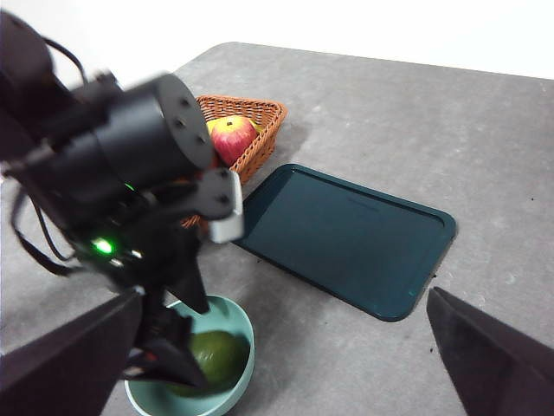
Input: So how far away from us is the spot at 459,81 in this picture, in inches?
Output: The depth is 27.2in.
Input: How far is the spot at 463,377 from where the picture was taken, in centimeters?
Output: Its depth is about 10.2cm.
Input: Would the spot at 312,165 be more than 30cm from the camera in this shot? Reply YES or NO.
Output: YES
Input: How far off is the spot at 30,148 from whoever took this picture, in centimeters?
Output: The camera is 22.3cm from the spot at 30,148.
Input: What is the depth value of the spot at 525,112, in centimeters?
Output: Estimated at 59.8cm.
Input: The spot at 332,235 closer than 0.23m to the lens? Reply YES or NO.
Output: NO
